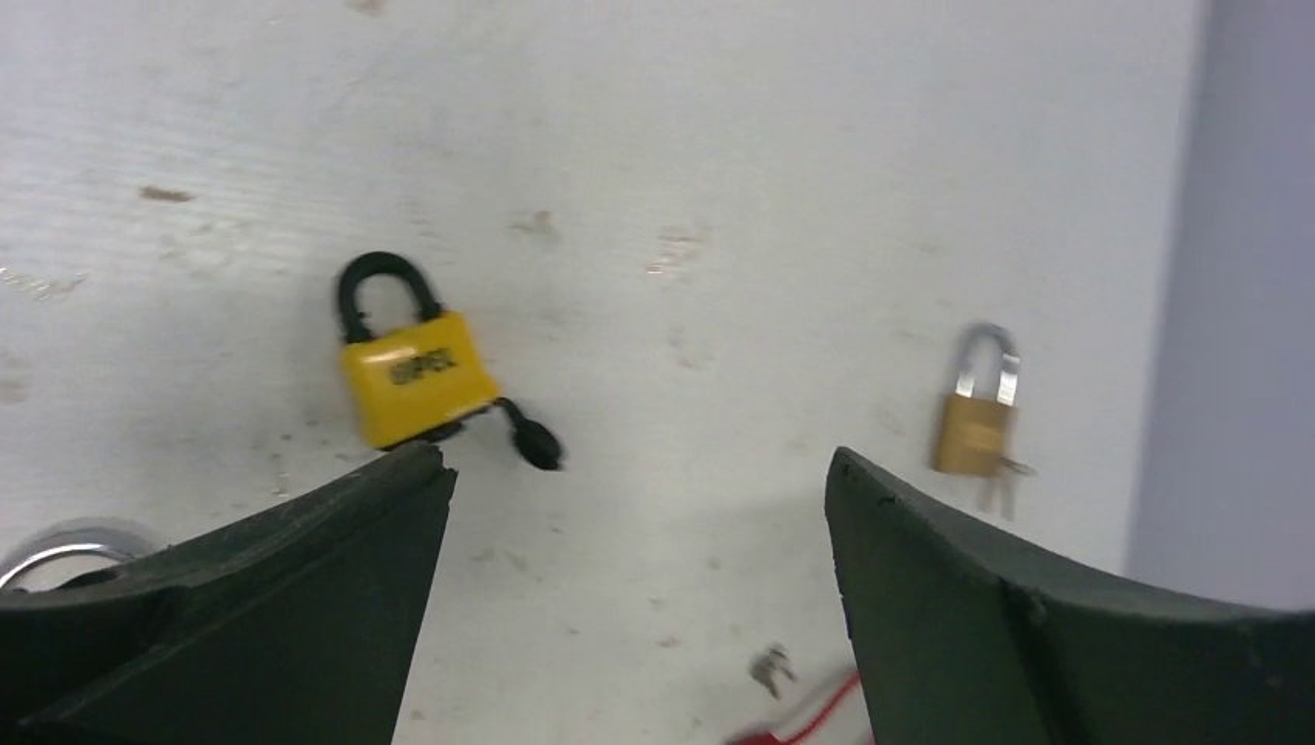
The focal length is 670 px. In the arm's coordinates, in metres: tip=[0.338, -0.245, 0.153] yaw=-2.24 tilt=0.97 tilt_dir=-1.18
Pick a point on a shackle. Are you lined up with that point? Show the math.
Shackle: pixel (376, 263)
Spot straight below the gripper: (468, 407)
Offset right in the picture ≈ -0.024 m
Offset up in the picture ≈ 0.051 m
Picture right, in the arm's axes = (cos(yaw), sin(yaw)) = (cos(-2.24), sin(-2.24)) = (-0.620, -0.784)
Picture up, in the arm's axes = (-sin(yaw), cos(yaw)) = (0.784, -0.620)
Move = offset right × picture right + offset up × picture up = -0.024 × (-0.620, -0.784) + 0.051 × (0.784, -0.620) = (0.055, -0.013) m
Target = tip + move = (0.338, -0.245) + (0.055, -0.013) = (0.393, -0.258) m
Distance to move = √(0.055² + (-0.013)²) = 0.057 m
Lined up (within 0.02 m)? 0.057 ≥ 0.02, so no
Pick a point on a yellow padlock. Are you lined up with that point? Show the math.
Yellow padlock: pixel (422, 384)
Spot straight below the gripper: (468, 407)
Offset right in the picture ≈ -0.015 m
Offset up in the picture ≈ 0.009 m
Picture right, in the arm's axes = (cos(yaw), sin(yaw)) = (cos(-2.24), sin(-2.24)) = (-0.620, -0.784)
Picture up, in the arm's axes = (-sin(yaw), cos(yaw)) = (0.784, -0.620)
Move = offset right × picture right + offset up × picture up = -0.015 × (-0.620, -0.784) + 0.009 × (0.784, -0.620) = (0.016, 0.006) m
Target = tip + move = (0.338, -0.245) + (0.016, 0.006) = (0.354, -0.239) m
Distance to move = √(0.016² + 0.006²) = 0.017 m
Lined up (within 0.02 m)? 0.017 < 0.02, so yes
